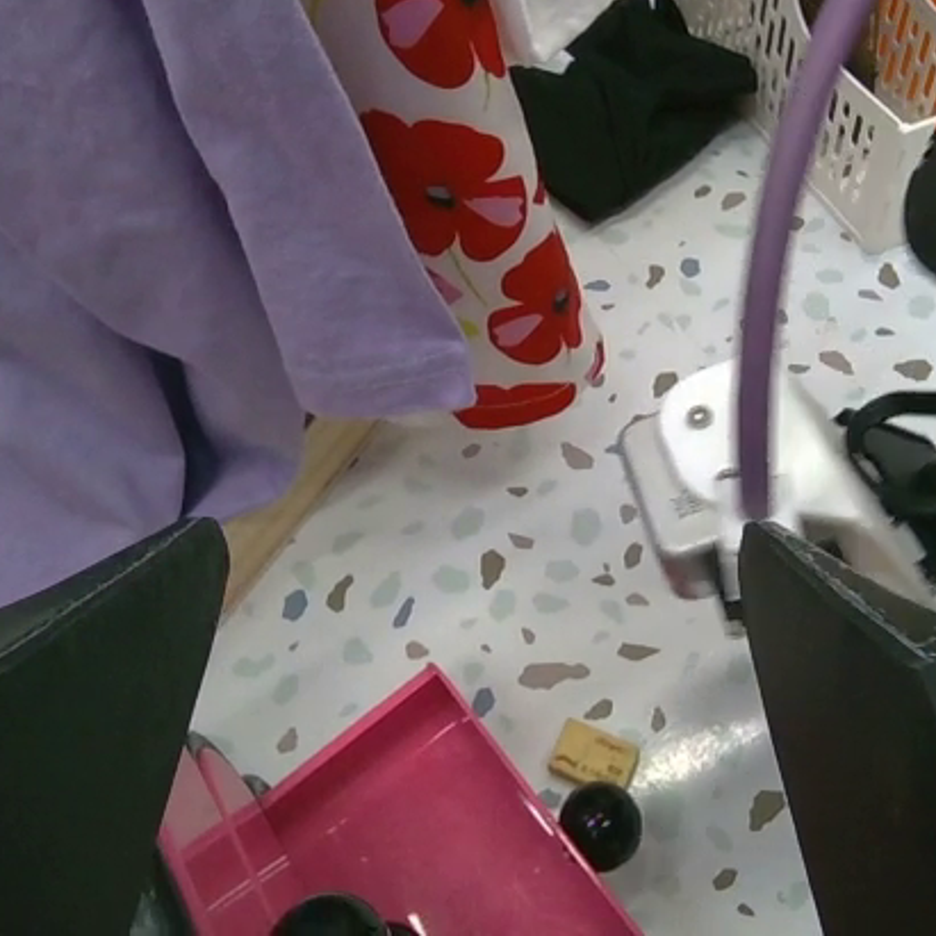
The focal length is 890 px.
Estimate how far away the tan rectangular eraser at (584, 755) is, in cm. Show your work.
True size ≈ 3.2 cm
Endpoints: (556, 743), (632, 775)
Size in pixels = sqrt((632 - 556)^2 + (775 - 743)^2) = 82 px
Distance from the camera = focal length * true size / size in pixels = 890 * 3.2 / 82 = 34.7 cm
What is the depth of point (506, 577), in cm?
42.2
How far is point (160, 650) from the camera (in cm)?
12.0
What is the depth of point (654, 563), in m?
0.419
